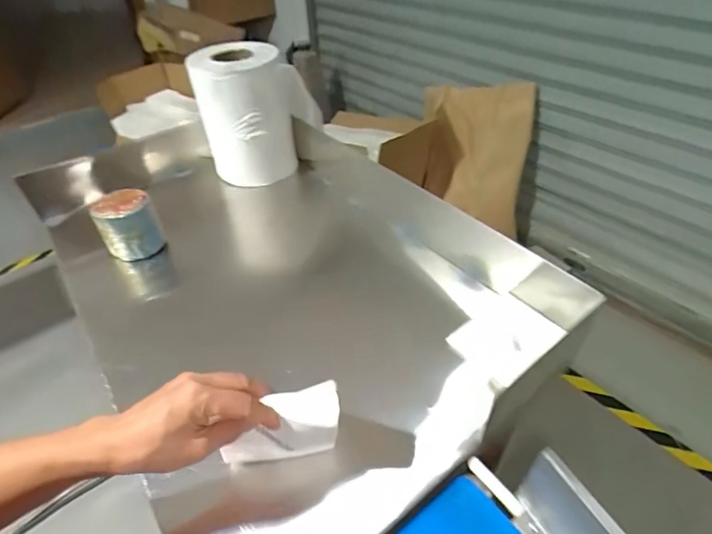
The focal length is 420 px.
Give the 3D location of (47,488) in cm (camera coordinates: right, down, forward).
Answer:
(-22.9, 16.4, 31.5)

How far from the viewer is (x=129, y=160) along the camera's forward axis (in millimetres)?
868

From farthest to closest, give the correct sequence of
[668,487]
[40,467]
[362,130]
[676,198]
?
1. [362,130]
2. [676,198]
3. [668,487]
4. [40,467]

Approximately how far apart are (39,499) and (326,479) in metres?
0.269

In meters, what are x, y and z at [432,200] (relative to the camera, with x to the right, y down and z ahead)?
(0.112, -0.098, 0.624)

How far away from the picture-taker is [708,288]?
5.446 feet

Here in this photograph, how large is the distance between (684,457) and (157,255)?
160.0cm

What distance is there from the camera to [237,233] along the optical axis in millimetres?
997

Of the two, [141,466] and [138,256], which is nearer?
[141,466]

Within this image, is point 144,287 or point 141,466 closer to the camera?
point 141,466

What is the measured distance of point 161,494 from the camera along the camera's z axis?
0.441 metres

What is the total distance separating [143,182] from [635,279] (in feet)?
6.049

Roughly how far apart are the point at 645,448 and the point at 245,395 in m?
1.514

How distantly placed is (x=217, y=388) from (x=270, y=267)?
2.328ft

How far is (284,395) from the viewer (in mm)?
379

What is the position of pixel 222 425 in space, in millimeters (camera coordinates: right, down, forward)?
(-113, 135, 360)

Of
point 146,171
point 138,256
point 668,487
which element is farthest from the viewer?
point 668,487

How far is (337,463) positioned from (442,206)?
0.369 m

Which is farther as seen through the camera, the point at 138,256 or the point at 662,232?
the point at 662,232

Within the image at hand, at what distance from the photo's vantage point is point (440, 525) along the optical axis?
434 mm

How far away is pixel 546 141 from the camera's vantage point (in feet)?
5.671

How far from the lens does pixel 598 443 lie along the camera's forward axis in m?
1.419

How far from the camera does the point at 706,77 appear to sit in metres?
1.500
